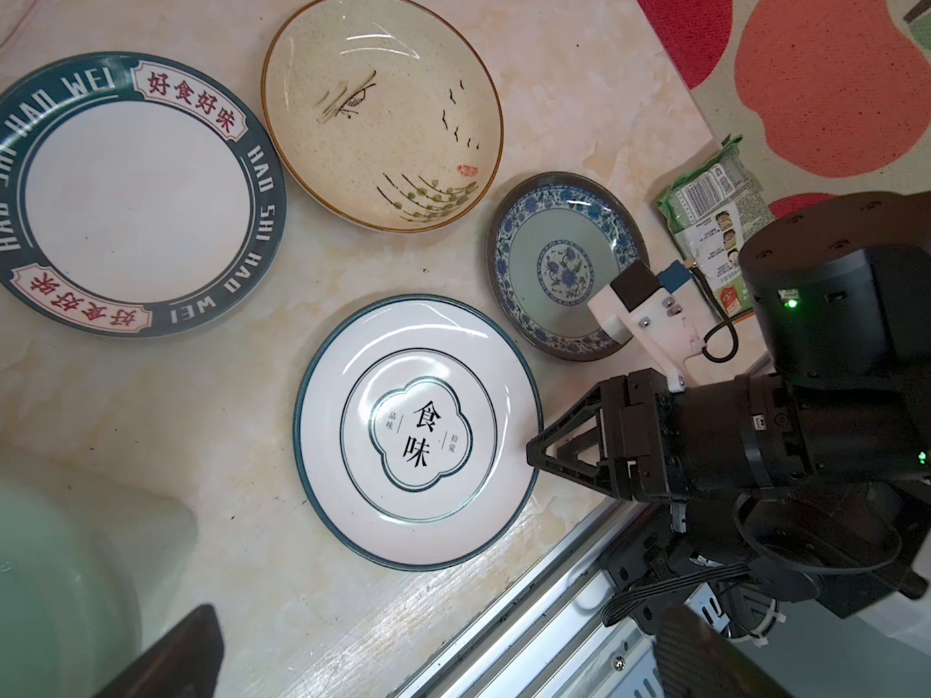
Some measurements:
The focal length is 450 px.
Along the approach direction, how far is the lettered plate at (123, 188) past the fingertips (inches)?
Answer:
10.1 in
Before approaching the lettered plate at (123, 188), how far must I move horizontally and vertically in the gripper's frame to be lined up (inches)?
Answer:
left by 8.1 in / up by 2.2 in
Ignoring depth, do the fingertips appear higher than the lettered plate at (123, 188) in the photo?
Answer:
no
